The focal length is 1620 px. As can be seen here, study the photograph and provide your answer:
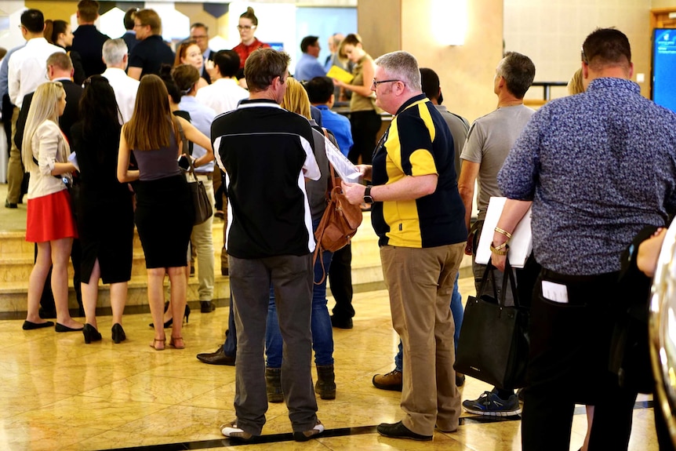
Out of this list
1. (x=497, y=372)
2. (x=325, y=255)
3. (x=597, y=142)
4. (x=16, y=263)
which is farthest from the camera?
(x=16, y=263)

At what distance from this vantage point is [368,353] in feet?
33.7

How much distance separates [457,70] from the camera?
54.7 feet

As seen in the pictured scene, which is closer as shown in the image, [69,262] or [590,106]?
[590,106]

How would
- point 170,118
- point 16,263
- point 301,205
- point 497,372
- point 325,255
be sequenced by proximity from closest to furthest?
point 497,372
point 301,205
point 325,255
point 170,118
point 16,263

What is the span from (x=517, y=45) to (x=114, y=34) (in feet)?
23.8

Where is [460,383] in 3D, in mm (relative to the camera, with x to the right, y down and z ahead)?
(674, 870, 8867)

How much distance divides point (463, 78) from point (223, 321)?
561 cm

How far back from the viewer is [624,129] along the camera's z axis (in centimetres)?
476

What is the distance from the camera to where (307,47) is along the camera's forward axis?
1848 cm

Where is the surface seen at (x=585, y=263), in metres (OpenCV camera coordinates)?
(0.74, 0.11, 4.83)

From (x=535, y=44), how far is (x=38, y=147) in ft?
62.2

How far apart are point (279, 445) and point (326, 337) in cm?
138

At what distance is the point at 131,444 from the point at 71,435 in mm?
417

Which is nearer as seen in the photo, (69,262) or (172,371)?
(172,371)

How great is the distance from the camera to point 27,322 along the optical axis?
38.0 ft

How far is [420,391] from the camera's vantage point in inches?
270

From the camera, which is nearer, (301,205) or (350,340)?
(301,205)

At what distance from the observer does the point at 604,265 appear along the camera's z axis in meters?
4.80

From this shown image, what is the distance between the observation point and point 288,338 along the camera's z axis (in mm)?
7023

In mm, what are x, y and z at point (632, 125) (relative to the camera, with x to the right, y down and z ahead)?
(868, -294, 4762)

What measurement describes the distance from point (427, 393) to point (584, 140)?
2302 mm

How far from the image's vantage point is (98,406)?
27.0 feet
